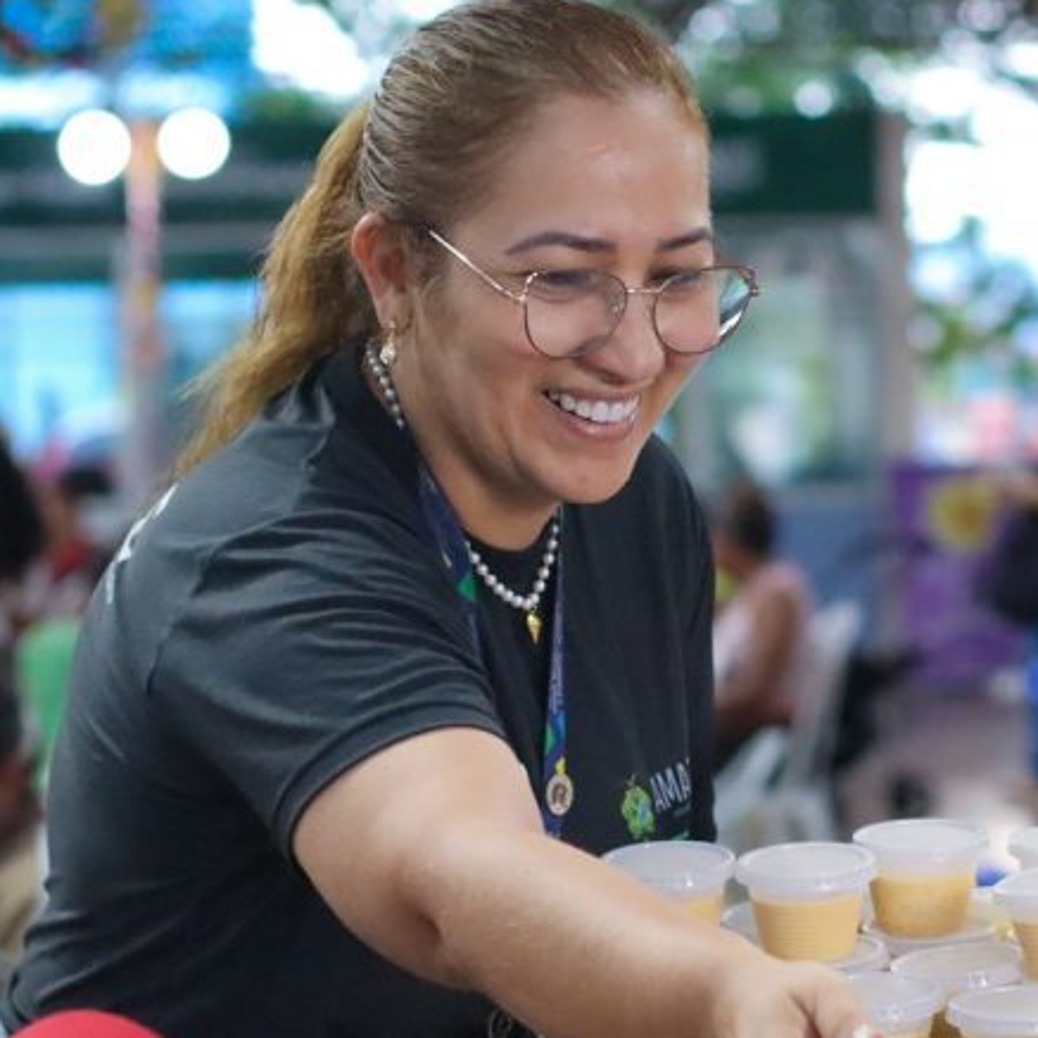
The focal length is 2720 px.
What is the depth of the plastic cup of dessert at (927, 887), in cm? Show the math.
Opposite edges: (854, 843), (986, 843)
Physical size ≈ 11.1 cm
Apparent size = 986 - 854 = 132 px
Distance = focal length * physical size / apparent size = 2720 * 11.1 / 132 = 228.7 cm
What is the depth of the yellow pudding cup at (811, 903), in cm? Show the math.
Opposite edges: (735, 876), (871, 876)
Physical size ≈ 10.9 cm
Apparent size = 871 - 735 = 136 px
Distance = focal length * physical size / apparent size = 2720 * 10.9 / 136 = 218.0 cm
